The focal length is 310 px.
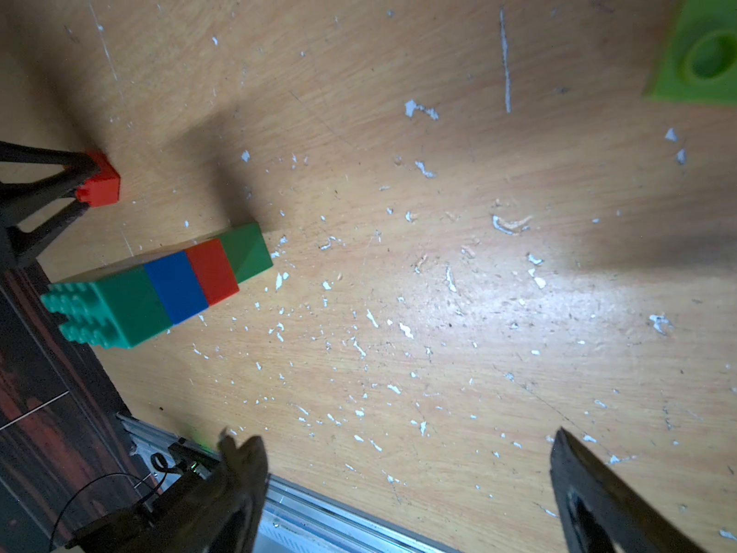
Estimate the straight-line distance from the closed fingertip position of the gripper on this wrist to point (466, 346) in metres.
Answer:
0.084

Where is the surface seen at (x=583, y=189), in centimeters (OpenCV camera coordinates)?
(8.3, -3.1, 11.0)

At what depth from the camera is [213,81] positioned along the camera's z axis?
0.631ft

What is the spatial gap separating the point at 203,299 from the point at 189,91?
0.126 m

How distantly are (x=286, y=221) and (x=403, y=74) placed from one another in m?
0.110

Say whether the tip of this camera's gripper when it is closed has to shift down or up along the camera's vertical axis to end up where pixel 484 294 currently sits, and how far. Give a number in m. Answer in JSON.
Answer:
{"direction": "up", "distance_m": 0.042}

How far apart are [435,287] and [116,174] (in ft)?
0.995

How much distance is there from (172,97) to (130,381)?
490mm

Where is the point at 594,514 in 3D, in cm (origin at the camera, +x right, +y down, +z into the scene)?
(5.6, 5.4, 7.0)

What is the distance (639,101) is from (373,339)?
6.60 inches

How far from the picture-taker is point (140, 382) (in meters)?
0.514

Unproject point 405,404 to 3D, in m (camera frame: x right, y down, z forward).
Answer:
(0.027, 0.082, 0.211)

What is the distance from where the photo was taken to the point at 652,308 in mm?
111

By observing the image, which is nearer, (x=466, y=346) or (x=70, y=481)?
(x=466, y=346)

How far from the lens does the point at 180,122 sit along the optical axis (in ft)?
0.734

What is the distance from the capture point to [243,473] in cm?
9.1

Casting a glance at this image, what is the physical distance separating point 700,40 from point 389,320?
16.0 centimetres

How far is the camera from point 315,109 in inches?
6.37

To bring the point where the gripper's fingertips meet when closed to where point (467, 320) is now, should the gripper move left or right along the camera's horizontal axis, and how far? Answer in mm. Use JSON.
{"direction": "right", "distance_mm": 42}

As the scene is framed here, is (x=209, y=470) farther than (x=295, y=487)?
Yes

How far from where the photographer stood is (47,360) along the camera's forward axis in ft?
2.021

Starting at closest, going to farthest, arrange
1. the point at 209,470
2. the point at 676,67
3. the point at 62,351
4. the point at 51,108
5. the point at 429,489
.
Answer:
1. the point at 676,67
2. the point at 429,489
3. the point at 51,108
4. the point at 209,470
5. the point at 62,351

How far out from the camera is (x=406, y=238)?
0.160 meters

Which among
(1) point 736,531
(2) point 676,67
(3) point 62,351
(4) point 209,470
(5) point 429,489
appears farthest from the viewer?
(3) point 62,351

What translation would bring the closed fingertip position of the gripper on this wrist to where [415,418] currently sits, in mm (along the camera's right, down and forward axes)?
(22, 41, 116)

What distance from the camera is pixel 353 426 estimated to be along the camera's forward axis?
0.254 meters

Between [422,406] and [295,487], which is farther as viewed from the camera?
[295,487]
